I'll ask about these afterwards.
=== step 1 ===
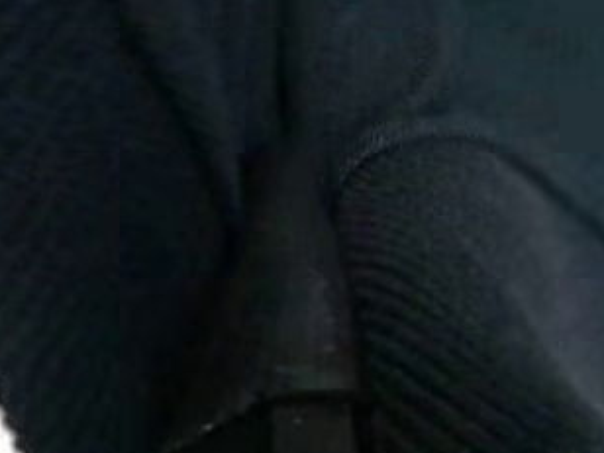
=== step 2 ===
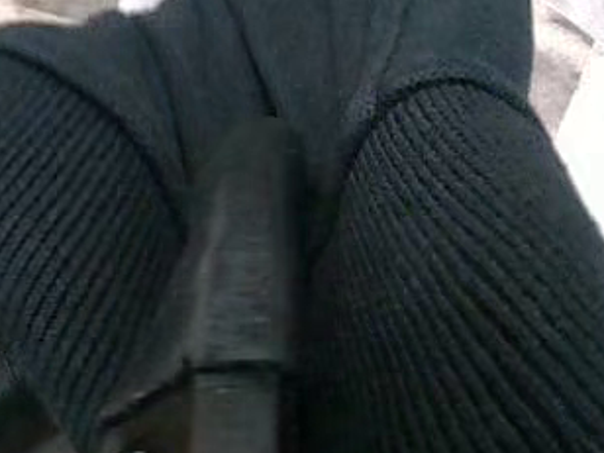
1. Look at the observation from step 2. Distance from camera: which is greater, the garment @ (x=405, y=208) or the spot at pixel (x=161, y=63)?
The spot at pixel (x=161, y=63)
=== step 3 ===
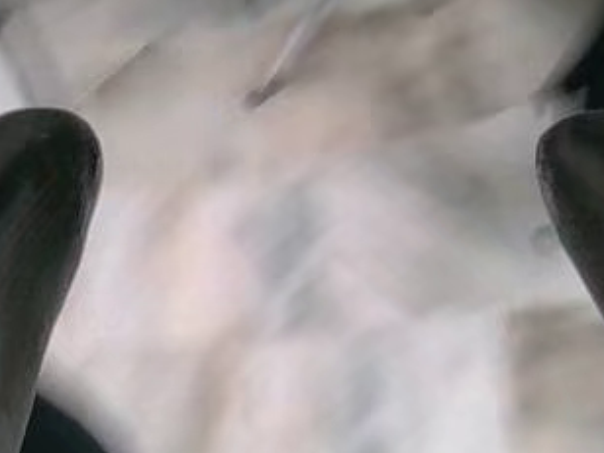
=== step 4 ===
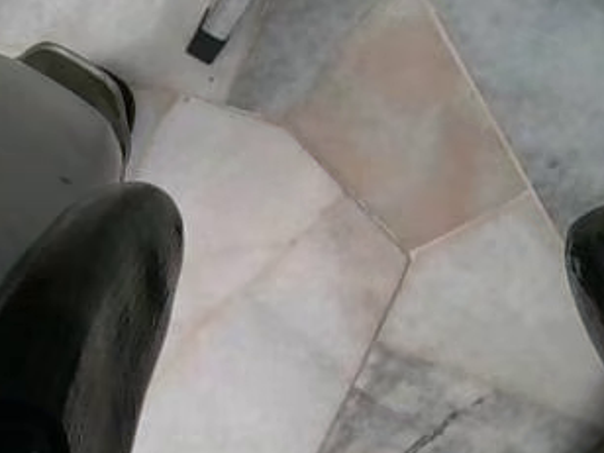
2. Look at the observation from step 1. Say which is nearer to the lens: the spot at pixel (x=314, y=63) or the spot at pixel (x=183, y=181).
The spot at pixel (x=183, y=181)
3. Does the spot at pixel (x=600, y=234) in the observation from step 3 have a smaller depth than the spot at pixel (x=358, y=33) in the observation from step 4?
Yes
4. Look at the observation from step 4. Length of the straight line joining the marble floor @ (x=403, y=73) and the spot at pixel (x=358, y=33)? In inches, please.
~1.8 in
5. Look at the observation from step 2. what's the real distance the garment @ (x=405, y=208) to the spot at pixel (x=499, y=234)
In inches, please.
~0.4 in
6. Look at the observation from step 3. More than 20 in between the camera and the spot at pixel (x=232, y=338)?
Yes
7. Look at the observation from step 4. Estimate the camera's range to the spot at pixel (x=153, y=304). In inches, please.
~3.5 in
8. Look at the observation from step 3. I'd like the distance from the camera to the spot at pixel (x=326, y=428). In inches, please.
~37.7 in
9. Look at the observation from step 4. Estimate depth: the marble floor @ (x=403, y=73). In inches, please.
~22.9 in
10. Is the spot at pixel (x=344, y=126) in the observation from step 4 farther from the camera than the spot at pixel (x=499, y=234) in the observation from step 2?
Yes
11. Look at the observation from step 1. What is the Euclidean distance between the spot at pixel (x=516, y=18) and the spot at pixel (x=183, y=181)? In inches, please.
~2.6 in
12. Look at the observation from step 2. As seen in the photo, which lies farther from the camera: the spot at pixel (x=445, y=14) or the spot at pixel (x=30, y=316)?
The spot at pixel (x=445, y=14)
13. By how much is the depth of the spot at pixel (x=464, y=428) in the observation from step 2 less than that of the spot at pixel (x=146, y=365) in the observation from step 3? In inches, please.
35.6 in
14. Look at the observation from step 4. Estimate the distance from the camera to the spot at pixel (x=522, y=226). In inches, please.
~24.9 in
